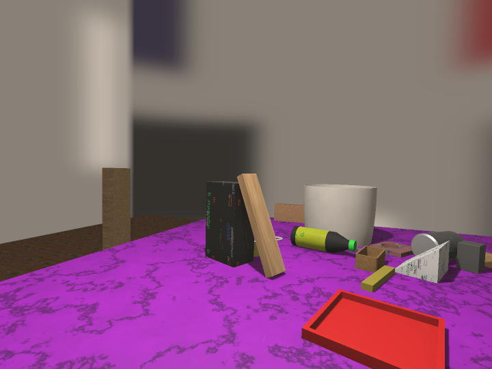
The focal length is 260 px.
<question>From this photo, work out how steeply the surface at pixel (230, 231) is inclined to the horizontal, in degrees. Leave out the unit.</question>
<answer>90</answer>
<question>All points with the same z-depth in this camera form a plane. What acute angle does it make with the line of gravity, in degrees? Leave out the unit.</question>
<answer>3</answer>
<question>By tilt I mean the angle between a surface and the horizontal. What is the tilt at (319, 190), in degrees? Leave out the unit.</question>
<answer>90</answer>
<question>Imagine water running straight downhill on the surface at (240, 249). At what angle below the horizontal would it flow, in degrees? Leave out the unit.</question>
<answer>90</answer>
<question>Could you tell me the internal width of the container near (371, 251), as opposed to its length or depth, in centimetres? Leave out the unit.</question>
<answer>4</answer>
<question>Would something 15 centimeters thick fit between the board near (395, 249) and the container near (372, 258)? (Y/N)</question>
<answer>N.</answer>
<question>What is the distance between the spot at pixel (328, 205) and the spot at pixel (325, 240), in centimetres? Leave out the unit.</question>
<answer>12</answer>
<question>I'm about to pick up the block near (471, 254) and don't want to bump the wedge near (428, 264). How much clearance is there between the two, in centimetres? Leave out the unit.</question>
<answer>3</answer>
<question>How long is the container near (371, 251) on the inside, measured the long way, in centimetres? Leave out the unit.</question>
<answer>9</answer>
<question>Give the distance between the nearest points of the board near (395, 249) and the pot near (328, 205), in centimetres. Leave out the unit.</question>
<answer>2</answer>
